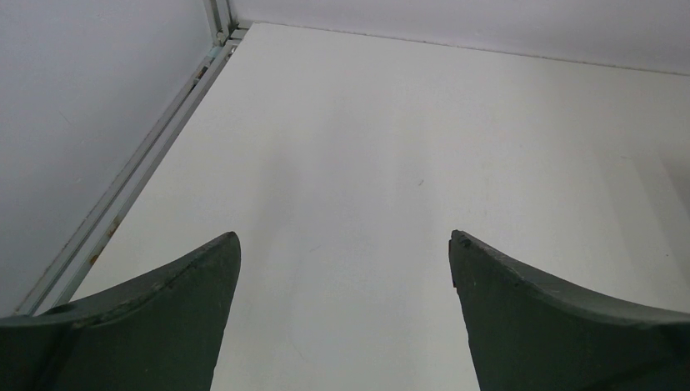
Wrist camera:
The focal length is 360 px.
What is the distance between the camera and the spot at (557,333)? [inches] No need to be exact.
3 in
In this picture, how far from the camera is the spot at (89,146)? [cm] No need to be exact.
33 cm
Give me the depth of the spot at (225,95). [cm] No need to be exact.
40 cm
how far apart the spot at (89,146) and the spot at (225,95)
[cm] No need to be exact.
14 cm
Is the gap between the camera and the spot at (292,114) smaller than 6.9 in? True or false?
False
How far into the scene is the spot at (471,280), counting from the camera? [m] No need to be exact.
0.12 m
